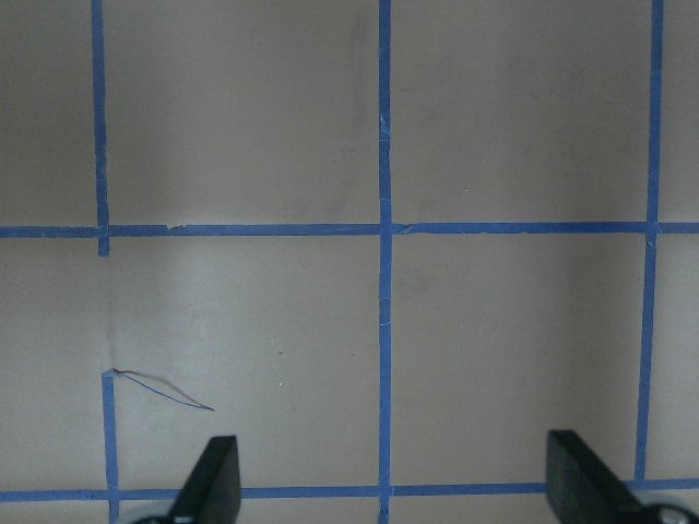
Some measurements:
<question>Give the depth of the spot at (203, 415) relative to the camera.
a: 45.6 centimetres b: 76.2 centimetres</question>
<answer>a</answer>
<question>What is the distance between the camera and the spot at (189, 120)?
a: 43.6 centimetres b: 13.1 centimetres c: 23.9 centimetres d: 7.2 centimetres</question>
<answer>a</answer>
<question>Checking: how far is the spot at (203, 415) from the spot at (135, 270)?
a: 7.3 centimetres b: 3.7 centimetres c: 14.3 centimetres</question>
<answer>c</answer>
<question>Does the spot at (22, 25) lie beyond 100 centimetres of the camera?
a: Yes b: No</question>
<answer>b</answer>
